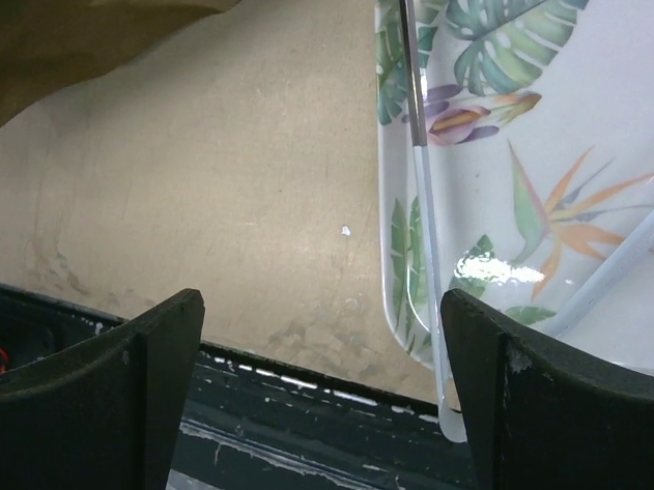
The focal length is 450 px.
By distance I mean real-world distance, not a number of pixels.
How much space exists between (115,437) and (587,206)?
0.211 meters

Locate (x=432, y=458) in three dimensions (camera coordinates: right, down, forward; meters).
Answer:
(0.065, 0.131, 0.271)

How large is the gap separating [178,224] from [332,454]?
0.184 meters

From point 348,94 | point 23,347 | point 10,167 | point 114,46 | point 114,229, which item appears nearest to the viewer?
point 348,94

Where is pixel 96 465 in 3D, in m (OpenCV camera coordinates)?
(-0.042, 0.041, 0.081)

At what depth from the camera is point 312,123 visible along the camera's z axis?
25.1 centimetres

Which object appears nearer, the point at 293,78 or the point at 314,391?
the point at 293,78

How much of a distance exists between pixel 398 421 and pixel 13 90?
0.313 metres

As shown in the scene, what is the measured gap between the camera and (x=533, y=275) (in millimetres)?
225

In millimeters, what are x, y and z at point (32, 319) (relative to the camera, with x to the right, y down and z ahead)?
(-242, 61, 363)

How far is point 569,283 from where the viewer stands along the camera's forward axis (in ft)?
0.721

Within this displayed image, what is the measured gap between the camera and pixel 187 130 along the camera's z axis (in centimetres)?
28.0

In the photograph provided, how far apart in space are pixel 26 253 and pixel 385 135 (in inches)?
12.21

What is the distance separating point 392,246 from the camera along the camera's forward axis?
23.8cm

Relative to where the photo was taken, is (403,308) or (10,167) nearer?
(403,308)

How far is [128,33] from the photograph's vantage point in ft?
0.891

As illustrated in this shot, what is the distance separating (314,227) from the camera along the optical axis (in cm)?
26.6

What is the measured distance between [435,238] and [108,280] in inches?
9.59

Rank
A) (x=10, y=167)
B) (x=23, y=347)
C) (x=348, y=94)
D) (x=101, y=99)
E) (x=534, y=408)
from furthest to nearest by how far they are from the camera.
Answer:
(x=23, y=347), (x=10, y=167), (x=101, y=99), (x=348, y=94), (x=534, y=408)

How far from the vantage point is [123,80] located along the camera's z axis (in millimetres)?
287

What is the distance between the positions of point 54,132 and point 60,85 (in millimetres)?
54

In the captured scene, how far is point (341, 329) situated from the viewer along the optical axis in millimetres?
276

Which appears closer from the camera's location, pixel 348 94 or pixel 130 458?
pixel 130 458
